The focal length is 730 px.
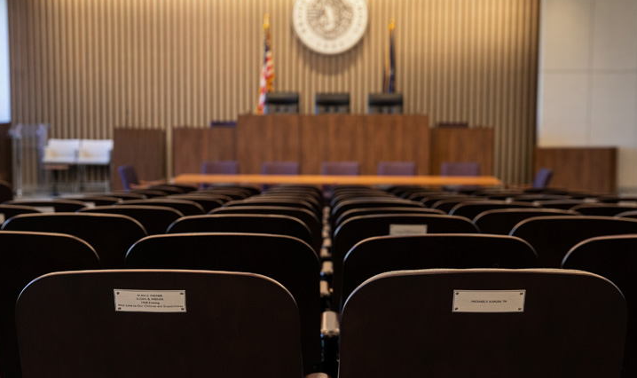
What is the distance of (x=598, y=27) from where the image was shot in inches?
531

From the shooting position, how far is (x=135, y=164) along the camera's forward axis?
12.9 m

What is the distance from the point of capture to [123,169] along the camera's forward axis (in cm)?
957

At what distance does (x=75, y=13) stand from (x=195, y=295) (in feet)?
46.7

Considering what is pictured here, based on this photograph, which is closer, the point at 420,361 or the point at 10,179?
the point at 420,361

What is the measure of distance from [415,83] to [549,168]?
120 inches

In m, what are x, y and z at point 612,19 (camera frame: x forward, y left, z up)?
(13.47, -5.35, 3.07)

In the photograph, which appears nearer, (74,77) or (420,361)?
(420,361)

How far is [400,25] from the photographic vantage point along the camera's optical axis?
46.7 ft

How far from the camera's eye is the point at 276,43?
1429 centimetres

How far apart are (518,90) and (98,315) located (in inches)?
547

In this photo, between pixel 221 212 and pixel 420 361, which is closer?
pixel 420 361

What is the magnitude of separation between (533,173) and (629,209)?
9970 mm

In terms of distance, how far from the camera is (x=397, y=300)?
1.21 m

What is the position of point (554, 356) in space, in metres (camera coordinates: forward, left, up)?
(1.26, -0.41, -0.29)

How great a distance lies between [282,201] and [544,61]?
35.1 ft

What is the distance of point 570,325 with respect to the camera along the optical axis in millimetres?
1240

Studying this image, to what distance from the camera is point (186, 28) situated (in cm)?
1434

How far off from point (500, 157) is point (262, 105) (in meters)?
5.00

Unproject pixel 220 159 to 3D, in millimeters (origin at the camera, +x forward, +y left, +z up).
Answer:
(11335, 1519, 460)

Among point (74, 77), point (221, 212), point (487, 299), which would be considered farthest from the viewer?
point (74, 77)

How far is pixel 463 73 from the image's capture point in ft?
47.0

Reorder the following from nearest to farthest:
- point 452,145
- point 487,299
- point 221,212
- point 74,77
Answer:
point 487,299
point 221,212
point 452,145
point 74,77
